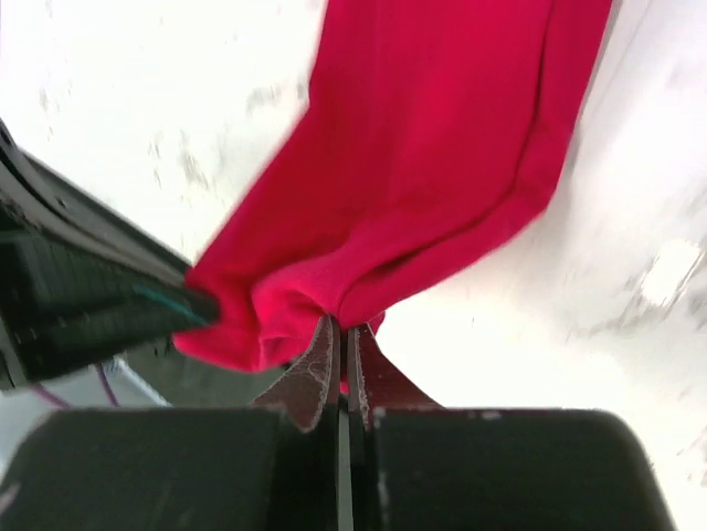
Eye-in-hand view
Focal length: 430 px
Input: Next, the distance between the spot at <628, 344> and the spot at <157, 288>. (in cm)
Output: It comes to 23.0 centimetres.
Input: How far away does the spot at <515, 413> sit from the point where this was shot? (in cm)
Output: It's 3.4 centimetres away.
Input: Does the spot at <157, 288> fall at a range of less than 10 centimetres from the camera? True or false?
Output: false
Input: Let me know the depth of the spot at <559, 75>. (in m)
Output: It's roughly 0.205 metres from the lens.
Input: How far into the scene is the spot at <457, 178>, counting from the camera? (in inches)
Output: I'd estimate 8.9 inches.
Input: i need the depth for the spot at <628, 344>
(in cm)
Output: Its depth is about 21.6 centimetres.
